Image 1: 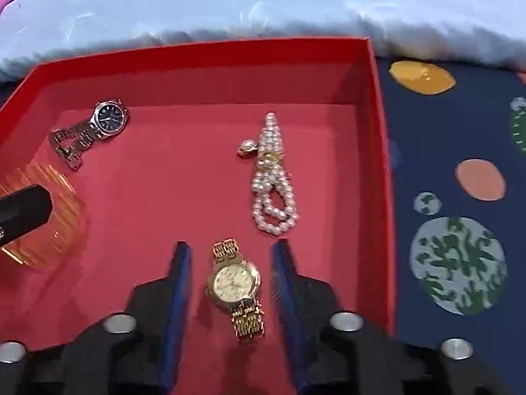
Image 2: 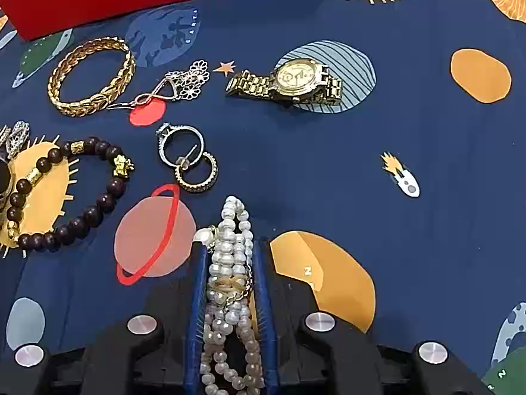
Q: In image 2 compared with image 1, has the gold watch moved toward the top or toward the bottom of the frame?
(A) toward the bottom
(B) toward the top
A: (B) toward the top
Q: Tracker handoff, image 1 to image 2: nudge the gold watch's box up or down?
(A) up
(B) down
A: (A) up
